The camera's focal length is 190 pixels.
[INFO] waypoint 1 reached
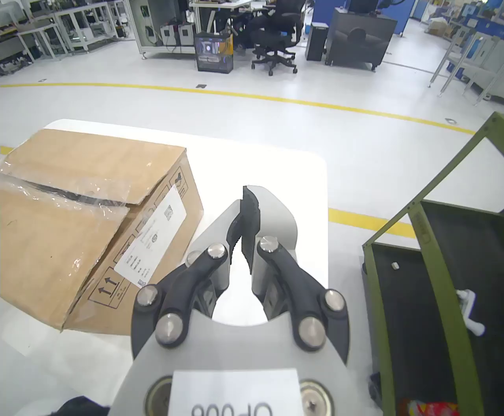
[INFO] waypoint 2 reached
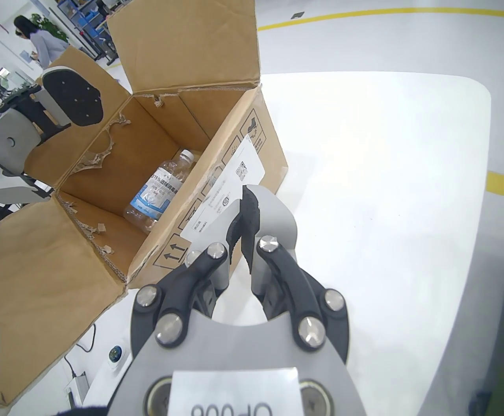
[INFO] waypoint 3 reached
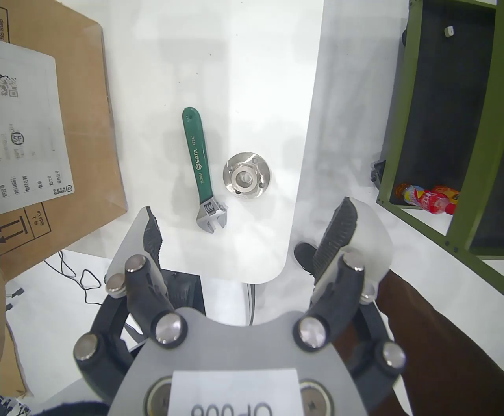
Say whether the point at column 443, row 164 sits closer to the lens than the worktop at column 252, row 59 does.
Nope.
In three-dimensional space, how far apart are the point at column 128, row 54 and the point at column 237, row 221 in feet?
0.8 ft.
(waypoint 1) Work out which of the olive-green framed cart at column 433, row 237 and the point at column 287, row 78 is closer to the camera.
The olive-green framed cart at column 433, row 237.
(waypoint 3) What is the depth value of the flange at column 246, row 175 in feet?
0.7 ft.
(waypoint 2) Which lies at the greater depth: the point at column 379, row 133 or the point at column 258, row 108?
The point at column 379, row 133.
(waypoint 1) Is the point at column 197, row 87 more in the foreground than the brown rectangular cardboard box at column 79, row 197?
Nope.
